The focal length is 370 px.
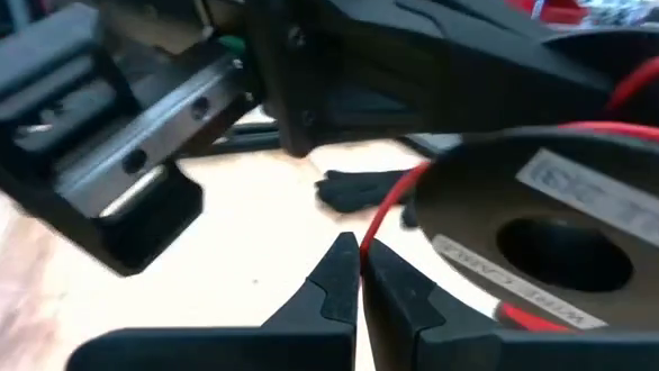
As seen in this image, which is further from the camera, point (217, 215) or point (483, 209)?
point (217, 215)

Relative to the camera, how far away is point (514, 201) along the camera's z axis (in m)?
0.091

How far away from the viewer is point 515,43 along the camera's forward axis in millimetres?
84

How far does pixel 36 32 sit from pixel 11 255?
0.330 meters

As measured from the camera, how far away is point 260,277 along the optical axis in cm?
30.4

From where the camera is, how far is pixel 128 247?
93 millimetres

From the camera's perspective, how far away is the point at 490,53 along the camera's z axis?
0.082m

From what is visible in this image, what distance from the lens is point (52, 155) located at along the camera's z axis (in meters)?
0.073

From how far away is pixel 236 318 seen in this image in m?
0.262

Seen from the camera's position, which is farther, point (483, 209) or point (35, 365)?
point (35, 365)

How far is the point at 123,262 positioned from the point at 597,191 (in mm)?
113

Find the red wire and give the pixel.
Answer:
[390,199]

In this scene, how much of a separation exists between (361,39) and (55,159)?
74mm

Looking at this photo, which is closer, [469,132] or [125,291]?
[469,132]

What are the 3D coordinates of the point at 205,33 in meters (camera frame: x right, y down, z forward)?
(-0.036, -0.044, 0.104)

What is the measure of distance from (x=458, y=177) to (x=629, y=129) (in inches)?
1.43

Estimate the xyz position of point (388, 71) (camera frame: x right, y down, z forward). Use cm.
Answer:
(1.5, -3.0, 9.6)

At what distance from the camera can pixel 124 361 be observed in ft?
0.114
